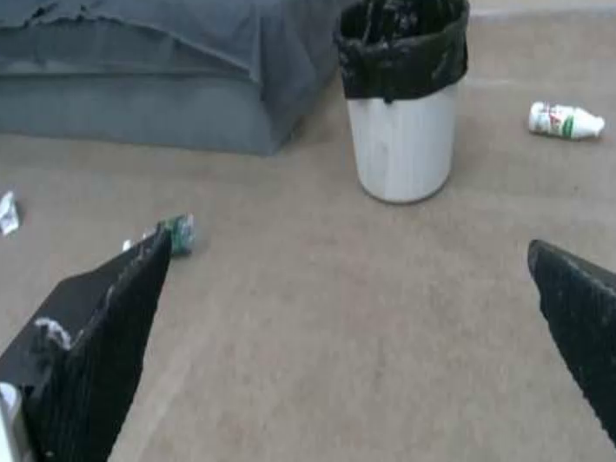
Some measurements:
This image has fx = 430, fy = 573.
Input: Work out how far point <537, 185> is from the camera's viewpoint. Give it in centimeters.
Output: 85.3 cm
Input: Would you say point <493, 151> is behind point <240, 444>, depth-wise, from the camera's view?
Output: yes
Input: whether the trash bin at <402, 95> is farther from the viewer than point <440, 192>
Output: no
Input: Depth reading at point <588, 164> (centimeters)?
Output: 87.1 cm
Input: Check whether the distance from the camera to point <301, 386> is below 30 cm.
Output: no
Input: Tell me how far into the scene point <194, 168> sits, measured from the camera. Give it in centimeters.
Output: 112.2 cm
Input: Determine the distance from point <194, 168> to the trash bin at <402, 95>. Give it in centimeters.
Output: 59.8 cm
